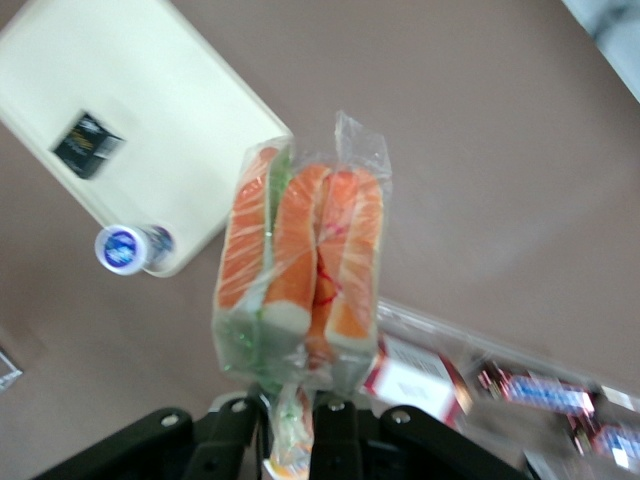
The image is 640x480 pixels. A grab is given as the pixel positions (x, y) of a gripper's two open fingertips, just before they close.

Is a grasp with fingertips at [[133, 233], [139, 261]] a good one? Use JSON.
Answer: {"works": false, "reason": "too_narrow"}

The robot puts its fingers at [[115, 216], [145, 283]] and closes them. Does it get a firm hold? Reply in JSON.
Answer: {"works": true}

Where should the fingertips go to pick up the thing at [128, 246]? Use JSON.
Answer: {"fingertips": [[130, 216], [142, 278]]}

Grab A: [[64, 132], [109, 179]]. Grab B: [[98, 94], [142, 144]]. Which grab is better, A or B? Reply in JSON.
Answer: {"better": "A", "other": "misses"}

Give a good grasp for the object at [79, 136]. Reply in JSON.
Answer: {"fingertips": [[83, 183], [124, 133]]}

